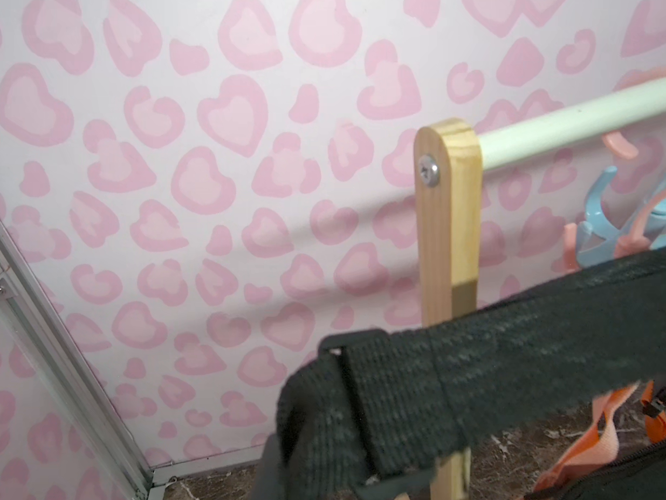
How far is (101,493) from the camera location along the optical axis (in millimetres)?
483

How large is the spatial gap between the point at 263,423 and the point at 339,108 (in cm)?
44.6

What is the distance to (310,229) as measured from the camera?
0.44m

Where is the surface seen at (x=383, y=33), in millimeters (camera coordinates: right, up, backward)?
(47, 201, -365)

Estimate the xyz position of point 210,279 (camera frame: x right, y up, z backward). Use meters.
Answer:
(-0.156, -0.035, -0.440)

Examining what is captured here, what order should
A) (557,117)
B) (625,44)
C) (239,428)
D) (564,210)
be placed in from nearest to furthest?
1. (557,117)
2. (625,44)
3. (564,210)
4. (239,428)

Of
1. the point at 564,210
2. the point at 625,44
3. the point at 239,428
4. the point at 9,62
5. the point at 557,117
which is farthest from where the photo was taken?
the point at 239,428

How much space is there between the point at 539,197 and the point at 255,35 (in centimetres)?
37.4

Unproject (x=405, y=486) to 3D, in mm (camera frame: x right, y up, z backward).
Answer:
(12, -38, -64)

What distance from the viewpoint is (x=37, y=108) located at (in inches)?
12.73

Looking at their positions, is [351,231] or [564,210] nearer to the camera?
[351,231]

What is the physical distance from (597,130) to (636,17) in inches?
14.38

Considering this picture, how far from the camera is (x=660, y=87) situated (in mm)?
157

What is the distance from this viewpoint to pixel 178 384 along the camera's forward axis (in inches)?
19.79

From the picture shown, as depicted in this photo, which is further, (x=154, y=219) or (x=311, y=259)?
(x=311, y=259)

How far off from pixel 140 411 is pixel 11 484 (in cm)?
17.2

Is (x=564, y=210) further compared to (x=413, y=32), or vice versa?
(x=564, y=210)

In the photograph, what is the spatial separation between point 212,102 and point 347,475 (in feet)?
1.20

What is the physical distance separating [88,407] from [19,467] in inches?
3.84

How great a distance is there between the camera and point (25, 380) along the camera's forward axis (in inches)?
15.31

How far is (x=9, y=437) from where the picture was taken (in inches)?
14.07

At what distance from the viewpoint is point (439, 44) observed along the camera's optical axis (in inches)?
14.93

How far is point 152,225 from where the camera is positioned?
1.299 ft
